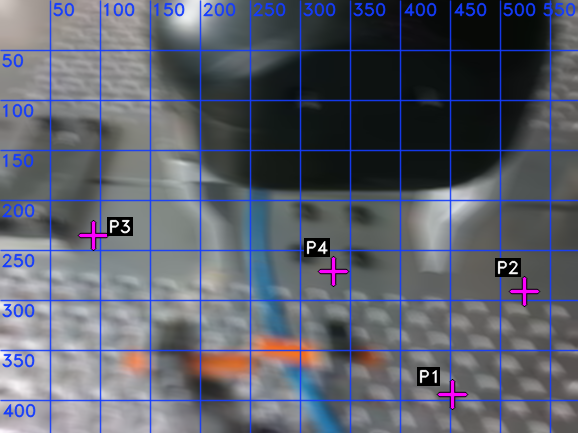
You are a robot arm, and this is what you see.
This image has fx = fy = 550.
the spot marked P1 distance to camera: 25 centimeters
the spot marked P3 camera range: 31 centimeters
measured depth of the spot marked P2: 28 centimeters
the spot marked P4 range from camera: 29 centimeters
